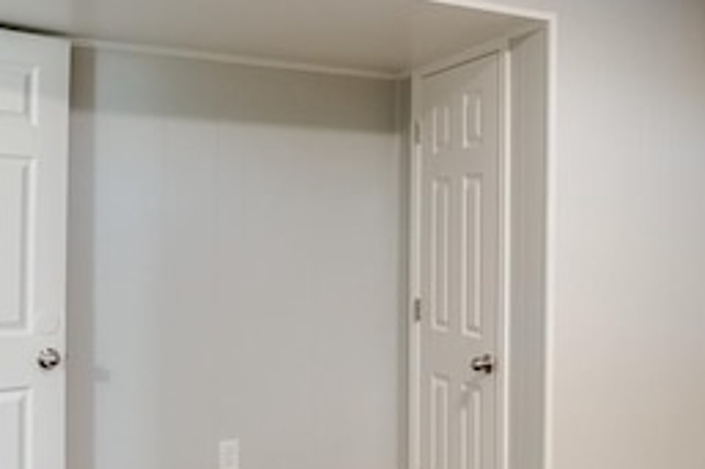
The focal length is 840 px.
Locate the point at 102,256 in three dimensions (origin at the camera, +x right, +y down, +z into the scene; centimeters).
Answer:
(-98, 9, 360)

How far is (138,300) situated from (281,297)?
60cm

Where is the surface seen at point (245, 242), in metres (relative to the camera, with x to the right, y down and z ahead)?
(-0.45, 0.04, 3.82)

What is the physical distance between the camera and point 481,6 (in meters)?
2.83

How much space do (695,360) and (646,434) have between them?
0.38m

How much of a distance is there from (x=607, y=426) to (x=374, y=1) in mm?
1748

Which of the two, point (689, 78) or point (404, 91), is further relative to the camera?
point (404, 91)

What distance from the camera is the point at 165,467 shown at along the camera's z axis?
366 cm

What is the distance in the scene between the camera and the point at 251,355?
3816mm

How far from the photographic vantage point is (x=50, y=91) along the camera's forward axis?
11.1ft

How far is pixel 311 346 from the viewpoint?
393cm

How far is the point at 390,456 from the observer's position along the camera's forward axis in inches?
159

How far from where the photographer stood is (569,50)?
118 inches

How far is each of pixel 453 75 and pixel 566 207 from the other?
35.3 inches

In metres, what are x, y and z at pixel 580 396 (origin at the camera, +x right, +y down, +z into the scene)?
(0.85, 0.60, 2.99)

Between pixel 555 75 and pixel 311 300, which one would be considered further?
pixel 311 300

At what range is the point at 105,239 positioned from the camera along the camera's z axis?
11.8ft

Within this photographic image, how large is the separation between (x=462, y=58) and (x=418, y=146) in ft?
1.73

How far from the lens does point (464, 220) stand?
3497mm

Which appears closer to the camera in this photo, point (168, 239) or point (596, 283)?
point (596, 283)

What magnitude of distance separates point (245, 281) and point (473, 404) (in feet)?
3.77
